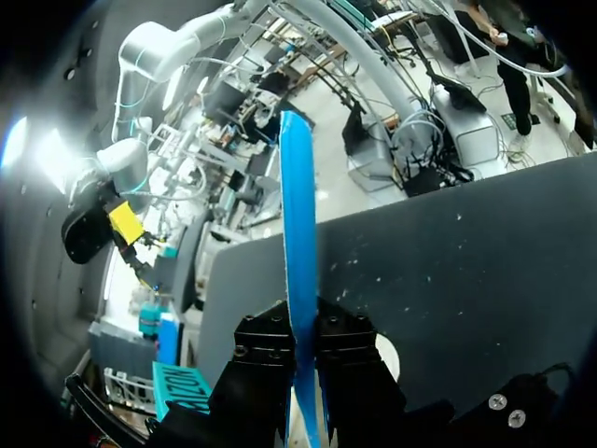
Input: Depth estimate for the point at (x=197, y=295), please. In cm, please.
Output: 107
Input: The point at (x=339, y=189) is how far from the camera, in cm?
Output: 141
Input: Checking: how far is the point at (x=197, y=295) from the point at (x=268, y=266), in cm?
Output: 101
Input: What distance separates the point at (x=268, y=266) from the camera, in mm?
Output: 353
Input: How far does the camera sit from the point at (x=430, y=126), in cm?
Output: 66
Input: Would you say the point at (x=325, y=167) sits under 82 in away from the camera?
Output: Yes
